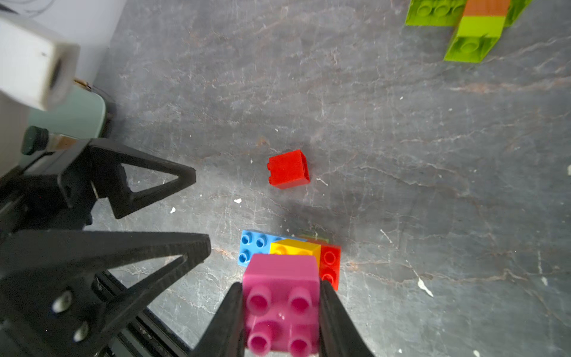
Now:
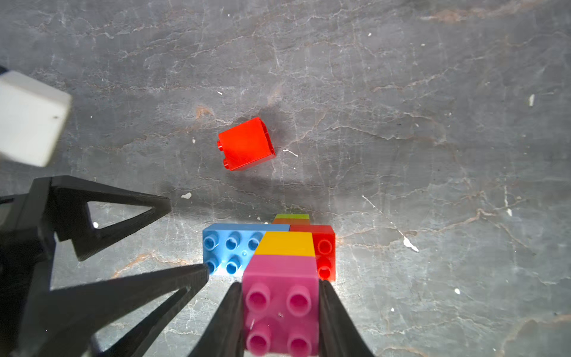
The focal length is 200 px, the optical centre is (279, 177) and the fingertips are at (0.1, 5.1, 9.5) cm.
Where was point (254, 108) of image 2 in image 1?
[299, 143]
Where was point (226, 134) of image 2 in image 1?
[274, 158]
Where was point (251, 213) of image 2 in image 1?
[282, 224]
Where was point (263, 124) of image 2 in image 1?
[303, 156]
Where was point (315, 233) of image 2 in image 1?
[324, 245]
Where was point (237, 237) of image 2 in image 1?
[264, 239]
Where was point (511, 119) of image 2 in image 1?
[546, 184]
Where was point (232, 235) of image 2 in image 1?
[261, 237]
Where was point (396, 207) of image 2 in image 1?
[413, 247]
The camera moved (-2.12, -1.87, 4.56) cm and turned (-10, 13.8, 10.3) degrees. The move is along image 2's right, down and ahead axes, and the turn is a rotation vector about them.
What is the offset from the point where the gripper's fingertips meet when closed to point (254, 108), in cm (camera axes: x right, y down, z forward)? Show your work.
In image 1: (299, 143)
Lens distortion: small, but non-square pixels can throw off triangulation
Depth ≈ 19.8 cm
Right of the camera ≈ -2.5 cm
Down from the camera ≈ -6.4 cm
From the fingertips = (right, down, depth) - fingertips = (-2.5, -6.4, 19.8) - (0.1, 5.1, 9.5) = (-2.6, -11.5, 10.3) cm
Between the fingers? no
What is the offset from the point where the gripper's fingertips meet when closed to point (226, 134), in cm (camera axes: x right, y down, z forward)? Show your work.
In image 1: (274, 158)
Lens distortion: small
With the camera's turn undone = (274, 158) rotated by (10, -13.8, -10.3) degrees = (217, 126)
Shift in x = 217 - 226 = -9 px, too small to triangulate
Depth ≈ 17.0 cm
Right of the camera ≈ -4.6 cm
Down from the camera ≈ -3.4 cm
From the fingertips = (right, down, depth) - fingertips = (-4.6, -3.4, 17.0) - (0.1, 5.1, 9.5) = (-4.7, -8.5, 7.5) cm
Between the fingers? no
